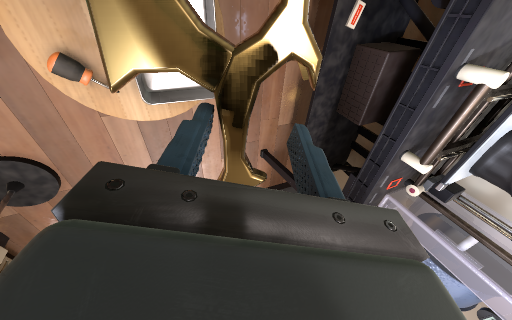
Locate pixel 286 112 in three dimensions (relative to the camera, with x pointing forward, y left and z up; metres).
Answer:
(1.340, -0.211, 0.329)

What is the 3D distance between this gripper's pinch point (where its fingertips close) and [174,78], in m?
0.32

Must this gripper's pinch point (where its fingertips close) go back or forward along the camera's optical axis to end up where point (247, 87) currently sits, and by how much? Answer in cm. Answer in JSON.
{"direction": "back", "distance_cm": 3.0}

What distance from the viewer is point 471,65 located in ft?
1.25

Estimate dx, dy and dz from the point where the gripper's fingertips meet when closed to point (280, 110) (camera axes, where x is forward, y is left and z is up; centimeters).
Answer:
(115.9, -16.8, 30.8)

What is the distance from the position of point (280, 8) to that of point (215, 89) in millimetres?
55

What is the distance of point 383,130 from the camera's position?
53.7cm

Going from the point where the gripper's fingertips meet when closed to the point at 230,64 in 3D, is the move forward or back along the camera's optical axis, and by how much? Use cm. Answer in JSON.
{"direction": "back", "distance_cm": 3.8}

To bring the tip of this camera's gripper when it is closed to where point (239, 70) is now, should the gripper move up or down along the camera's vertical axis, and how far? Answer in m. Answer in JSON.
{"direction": "up", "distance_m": 0.026}

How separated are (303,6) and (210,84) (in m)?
0.06

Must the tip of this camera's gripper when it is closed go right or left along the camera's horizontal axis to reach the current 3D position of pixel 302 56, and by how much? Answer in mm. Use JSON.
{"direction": "right", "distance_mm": 29}

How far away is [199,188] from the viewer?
0.06m

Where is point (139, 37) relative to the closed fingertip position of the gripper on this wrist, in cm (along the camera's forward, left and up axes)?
(-4.7, 6.0, 3.8)

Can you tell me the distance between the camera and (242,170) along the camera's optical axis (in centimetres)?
16.4

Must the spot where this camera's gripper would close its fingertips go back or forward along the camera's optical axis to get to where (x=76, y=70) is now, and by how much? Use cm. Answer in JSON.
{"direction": "forward", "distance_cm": 15.5}

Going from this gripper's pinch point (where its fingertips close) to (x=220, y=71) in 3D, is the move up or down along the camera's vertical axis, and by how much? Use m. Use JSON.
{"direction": "up", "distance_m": 0.025}

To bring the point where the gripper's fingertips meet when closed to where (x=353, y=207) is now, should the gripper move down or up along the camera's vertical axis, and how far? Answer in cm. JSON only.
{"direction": "down", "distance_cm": 4.5}

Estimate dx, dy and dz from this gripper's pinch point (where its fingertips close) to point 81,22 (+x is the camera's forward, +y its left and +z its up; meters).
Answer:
(0.146, 0.264, 0.183)

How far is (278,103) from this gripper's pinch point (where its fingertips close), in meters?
1.18

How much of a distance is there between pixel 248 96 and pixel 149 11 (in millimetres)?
65
